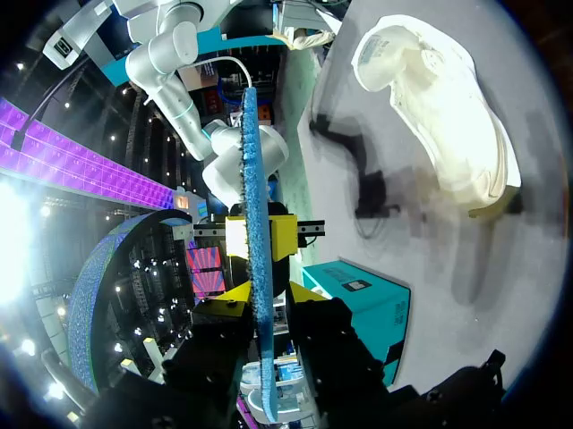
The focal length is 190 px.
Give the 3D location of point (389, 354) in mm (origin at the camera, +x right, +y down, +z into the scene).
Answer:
(228, 292, 261)

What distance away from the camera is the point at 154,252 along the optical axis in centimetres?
492.2

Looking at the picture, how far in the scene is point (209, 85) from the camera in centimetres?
411.0

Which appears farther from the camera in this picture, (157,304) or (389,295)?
(157,304)

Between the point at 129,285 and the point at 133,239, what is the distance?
1313 millimetres

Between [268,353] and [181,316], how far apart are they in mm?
7395

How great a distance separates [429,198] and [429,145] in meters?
0.129

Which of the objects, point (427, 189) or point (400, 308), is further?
point (400, 308)

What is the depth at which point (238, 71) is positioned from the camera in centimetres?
367.2

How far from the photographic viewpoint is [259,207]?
0.067 meters

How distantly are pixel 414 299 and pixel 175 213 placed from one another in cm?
639.8

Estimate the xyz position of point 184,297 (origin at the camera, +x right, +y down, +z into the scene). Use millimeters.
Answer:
(-3546, 3099, 5929)

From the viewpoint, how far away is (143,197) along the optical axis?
437.1 centimetres

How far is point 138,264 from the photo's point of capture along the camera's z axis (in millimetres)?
4141

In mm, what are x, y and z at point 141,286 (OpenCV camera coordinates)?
(-3960, 2078, 4070)

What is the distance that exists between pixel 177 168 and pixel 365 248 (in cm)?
743.8

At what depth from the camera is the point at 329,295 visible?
0.361 meters

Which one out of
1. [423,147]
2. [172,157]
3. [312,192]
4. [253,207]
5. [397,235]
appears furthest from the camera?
[172,157]

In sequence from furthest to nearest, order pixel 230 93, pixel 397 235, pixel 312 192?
1. pixel 230 93
2. pixel 312 192
3. pixel 397 235

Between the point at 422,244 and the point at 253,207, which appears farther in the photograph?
the point at 422,244

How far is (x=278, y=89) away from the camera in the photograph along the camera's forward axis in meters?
3.888

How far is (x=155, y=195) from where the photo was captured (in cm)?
484.3

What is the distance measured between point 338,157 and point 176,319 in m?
7.119
